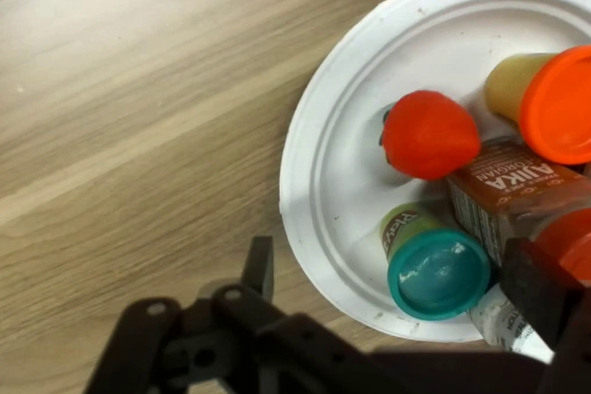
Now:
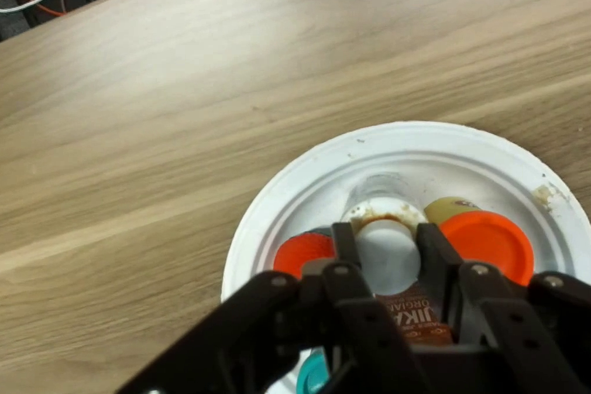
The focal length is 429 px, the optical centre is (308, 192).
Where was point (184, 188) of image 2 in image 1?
[215, 85]
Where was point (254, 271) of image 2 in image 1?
[314, 171]
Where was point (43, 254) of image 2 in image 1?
[49, 195]
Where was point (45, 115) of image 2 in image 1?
[24, 10]
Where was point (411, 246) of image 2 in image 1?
moved
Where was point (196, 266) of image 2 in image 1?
[239, 180]
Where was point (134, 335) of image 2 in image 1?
[173, 273]
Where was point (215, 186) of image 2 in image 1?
[253, 78]
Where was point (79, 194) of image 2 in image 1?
[84, 111]
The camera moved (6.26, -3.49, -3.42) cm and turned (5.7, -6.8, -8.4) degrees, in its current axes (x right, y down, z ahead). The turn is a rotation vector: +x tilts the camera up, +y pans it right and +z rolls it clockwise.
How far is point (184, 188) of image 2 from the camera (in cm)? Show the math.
Same point in image 1: (215, 85)
Lens distortion: small
With the camera's turn undone = (215, 85) rotated by (-5.7, 6.8, 8.4) degrees = (281, 122)
Parallax in x = 281 − 184 = 97 px
Pixels from centre = 281 − 308 = -27 px
Depth = (focal length × move right − pixels from centre × move ahead) / parallax = (429 × 6.26 − (-27) × (-3.42)) / 97 = (2685.54 − 92.34) / 97 = 2593.2 / 97 = 26.7 cm
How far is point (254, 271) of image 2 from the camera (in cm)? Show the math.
Same point in image 1: (314, 171)
Lens distortion: small
With the camera's turn undone = (314, 171) rotated by (-5.7, 6.8, 8.4) degrees = (365, 218)
Parallax in x = 365 − 254 = 111 px
Pixels from centre = 365 − 308 = 57 px
Depth = (focal length × move right − pixels from centre × move ahead) / parallax = (429 × 6.26 − 57 × (-3.42)) / 111 = (2685.54 − (-194.94)) / 111 = 2880.48 / 111 = 26.0 cm
